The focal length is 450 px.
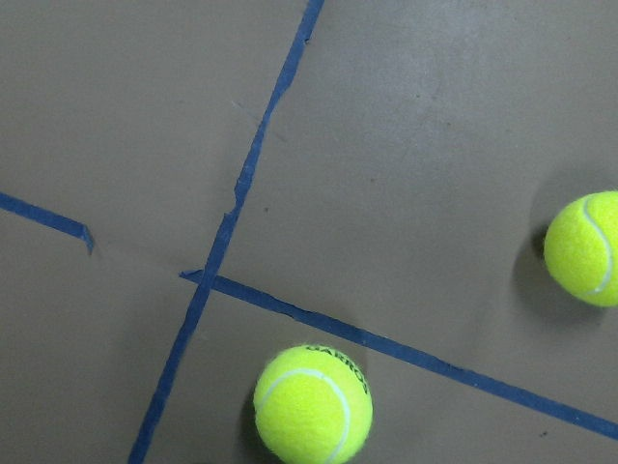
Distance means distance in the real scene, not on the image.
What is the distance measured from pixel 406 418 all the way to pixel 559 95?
0.242 metres

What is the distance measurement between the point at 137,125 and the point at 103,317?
0.133m

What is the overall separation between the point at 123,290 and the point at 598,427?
1.074ft

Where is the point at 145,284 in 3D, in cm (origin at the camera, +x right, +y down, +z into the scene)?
(-11.1, 3.7, 30.1)

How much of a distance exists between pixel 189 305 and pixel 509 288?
0.214m

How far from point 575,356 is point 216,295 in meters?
0.242

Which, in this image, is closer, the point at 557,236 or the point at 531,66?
the point at 557,236

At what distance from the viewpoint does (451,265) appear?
300mm

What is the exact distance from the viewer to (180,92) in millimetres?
309

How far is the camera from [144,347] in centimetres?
29.8

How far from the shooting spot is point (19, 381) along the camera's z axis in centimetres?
29.7

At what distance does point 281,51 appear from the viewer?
31.1cm

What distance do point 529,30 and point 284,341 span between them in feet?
0.895

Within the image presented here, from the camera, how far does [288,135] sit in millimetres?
307

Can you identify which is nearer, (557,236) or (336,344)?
(557,236)

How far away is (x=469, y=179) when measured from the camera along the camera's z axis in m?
0.303

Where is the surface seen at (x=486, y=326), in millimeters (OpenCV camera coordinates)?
(117, 64, 297)

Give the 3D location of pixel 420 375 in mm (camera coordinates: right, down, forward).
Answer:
(73, 96, 295)

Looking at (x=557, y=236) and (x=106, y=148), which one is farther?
(x=106, y=148)

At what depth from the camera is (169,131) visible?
308 mm

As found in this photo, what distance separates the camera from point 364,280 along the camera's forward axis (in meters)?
0.300
